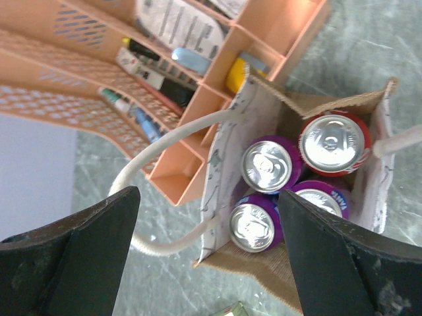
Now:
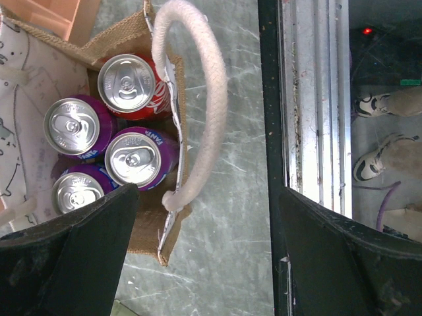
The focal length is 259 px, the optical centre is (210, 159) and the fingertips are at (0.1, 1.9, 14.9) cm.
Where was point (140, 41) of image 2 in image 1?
[361, 107]
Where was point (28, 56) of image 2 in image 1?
[250, 102]
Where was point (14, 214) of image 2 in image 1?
[206, 228]
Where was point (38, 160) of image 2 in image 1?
[228, 182]
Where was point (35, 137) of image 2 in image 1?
[232, 163]
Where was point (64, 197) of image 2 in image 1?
[239, 221]
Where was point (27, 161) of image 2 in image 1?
[222, 183]
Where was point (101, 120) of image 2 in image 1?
[293, 168]
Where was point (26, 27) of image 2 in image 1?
[260, 83]
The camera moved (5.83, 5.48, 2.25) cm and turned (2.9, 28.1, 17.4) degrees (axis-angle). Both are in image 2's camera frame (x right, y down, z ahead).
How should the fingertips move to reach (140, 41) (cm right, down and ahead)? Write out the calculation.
Match in image 1: (361, 107)
Lens distortion: small
Corrected for the turn = (361, 107) rotated by (-2.9, -28.1, -17.4) degrees = (204, 107)
Disparity in y = 107 - 41 = 66 px
Pixels from centre = 107 - 159 = -52 px
Depth = (focal length × move down - pixels from centre × move ahead) / disparity = (259 × 5.48 - (-52) × 2.25) / 66 = (1419.32 - (-117)) / 66 = 1536.32 / 66 = 23.3 cm
Right of the camera ≈ -6.3 cm
Down from the camera ≈ -10.8 cm
From the fingertips = (right, down, depth) - fingertips = (-6.3, -10.8, 23.3) - (0.1, 1.9, 14.9) = (-6.4, -12.7, 8.4) cm
Is that point where the fingertips would close? no
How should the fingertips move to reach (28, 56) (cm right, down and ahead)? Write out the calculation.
Match in image 1: (250, 102)
Lens distortion: small
Corrected for the turn = (250, 102) rotated by (-2.9, -28.1, -17.4) degrees = (103, 123)
Disparity in x = 103 - 28 = 75 px
Pixels from centre = 103 - 210 = -107 px
Depth = (focal length × move right - pixels from centre × move ahead) / disparity = (259 × 5.83 - (-107) × 2.25) / 75 = (1509.97 - (-240.75)) / 75 = 1750.72 / 75 = 23.3 cm
Right of the camera ≈ -16.6 cm
Down from the camera ≈ -9.5 cm
From the fingertips = (right, down, depth) - fingertips = (-16.6, -9.5, 23.3) - (0.1, 1.9, 14.9) = (-16.7, -11.4, 8.4) cm
Is that point where the fingertips would close? no
